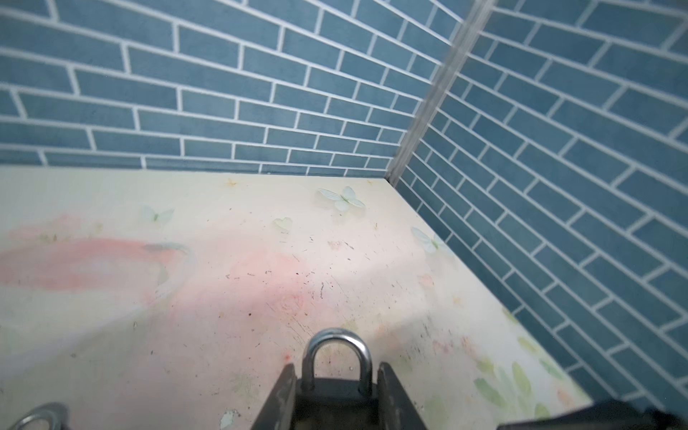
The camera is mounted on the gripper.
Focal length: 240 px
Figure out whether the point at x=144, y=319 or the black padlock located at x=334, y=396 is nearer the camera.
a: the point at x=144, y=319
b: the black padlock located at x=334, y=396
b
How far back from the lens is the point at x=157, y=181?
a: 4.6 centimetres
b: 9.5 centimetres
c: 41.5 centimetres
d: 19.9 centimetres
c
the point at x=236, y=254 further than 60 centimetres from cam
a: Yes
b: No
b
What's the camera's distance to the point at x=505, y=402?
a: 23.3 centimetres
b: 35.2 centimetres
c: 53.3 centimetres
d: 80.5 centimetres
b
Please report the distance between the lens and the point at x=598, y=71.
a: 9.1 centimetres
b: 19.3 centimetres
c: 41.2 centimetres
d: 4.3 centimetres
c
